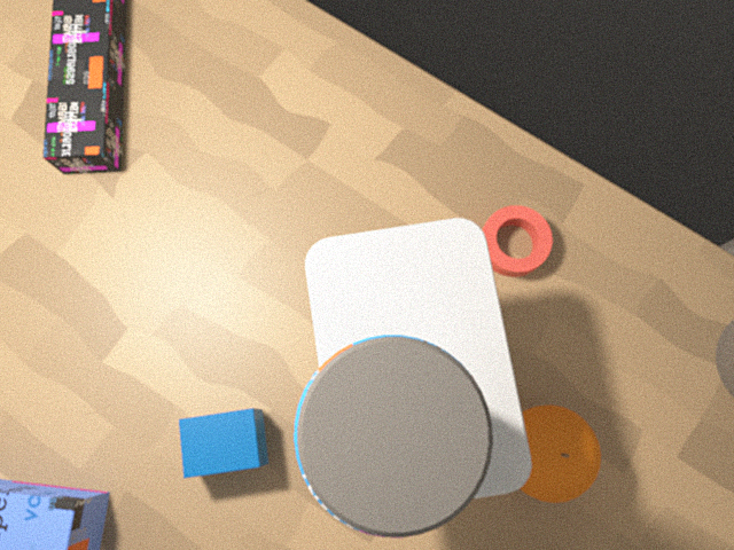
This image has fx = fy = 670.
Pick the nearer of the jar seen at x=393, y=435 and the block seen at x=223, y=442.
The jar
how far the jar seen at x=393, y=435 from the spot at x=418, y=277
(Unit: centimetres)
Roughly 17.2 cm
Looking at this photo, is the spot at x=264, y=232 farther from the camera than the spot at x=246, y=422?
Yes
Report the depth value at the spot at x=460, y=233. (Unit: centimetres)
Roughly 40.1 cm
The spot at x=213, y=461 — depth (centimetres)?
Roughly 45.2 cm
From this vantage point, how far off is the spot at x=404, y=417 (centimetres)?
Roughly 23.4 cm
